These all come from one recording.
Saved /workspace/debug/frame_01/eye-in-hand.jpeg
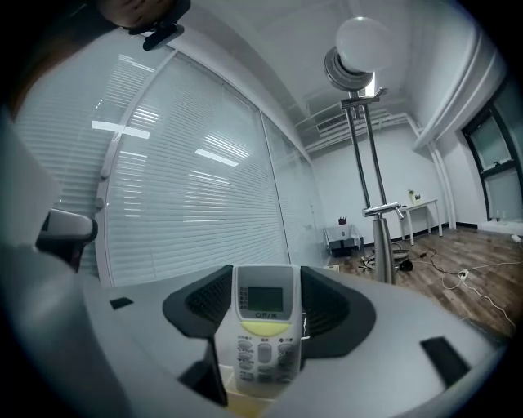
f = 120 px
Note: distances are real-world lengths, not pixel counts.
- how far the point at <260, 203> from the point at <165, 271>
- Just about 27.4 inches.
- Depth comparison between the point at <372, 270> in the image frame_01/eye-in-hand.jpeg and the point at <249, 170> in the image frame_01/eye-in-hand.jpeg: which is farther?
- The farther one is the point at <372, 270> in the image frame_01/eye-in-hand.jpeg.
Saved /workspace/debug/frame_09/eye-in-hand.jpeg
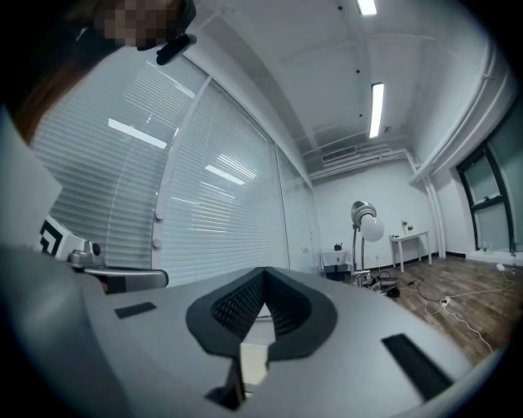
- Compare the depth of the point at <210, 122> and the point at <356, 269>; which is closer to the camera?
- The point at <210, 122> is closer to the camera.
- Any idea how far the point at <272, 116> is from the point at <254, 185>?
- Just about 63.7 inches.
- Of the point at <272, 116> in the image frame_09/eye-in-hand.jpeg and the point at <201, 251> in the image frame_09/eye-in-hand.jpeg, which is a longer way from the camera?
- The point at <272, 116> in the image frame_09/eye-in-hand.jpeg, it's more distant.
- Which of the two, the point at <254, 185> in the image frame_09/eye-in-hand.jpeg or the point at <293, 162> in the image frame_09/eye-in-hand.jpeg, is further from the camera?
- I think the point at <293, 162> in the image frame_09/eye-in-hand.jpeg.
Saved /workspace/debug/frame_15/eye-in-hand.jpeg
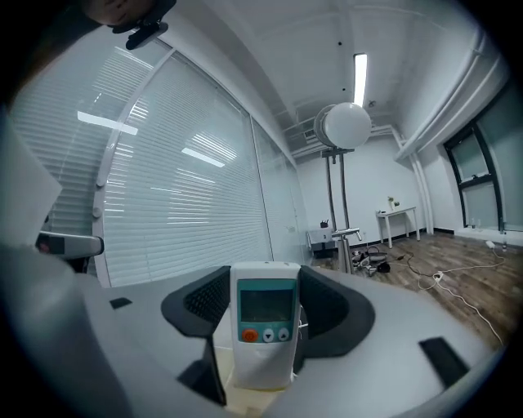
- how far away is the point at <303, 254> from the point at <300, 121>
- About 122.9 inches apart.
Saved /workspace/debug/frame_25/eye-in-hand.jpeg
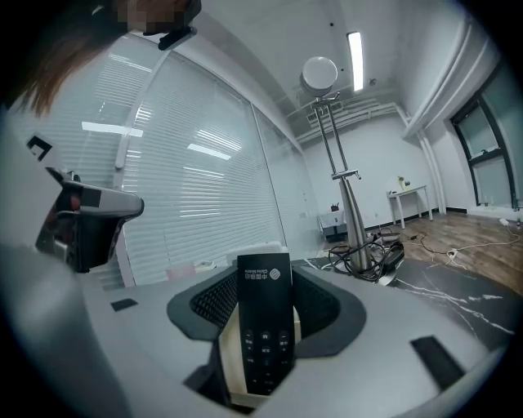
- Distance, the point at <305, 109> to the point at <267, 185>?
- Somewhere around 114.5 inches.
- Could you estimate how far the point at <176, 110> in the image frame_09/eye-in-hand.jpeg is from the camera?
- 18.9 inches or so.
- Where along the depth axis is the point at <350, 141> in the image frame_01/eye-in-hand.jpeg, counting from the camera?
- Looks like 103.4 inches.
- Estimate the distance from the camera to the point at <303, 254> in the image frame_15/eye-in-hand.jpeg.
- 82.9 inches from the camera.
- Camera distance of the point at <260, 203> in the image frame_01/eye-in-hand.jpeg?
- It's roughly 35.5 inches from the lens.
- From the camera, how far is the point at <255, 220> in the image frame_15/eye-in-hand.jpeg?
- Roughly 39.6 inches.
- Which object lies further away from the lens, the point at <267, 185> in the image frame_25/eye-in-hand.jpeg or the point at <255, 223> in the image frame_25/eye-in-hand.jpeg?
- The point at <267, 185> in the image frame_25/eye-in-hand.jpeg is the more distant one.
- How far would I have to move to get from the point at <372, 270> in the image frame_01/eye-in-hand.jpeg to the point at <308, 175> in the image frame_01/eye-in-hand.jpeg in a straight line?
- Approximately 81.1 inches.
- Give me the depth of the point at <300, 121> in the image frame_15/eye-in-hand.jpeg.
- About 107.0 inches from the camera.
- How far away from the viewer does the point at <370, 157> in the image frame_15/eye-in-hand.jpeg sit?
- Its depth is about 98.8 inches.
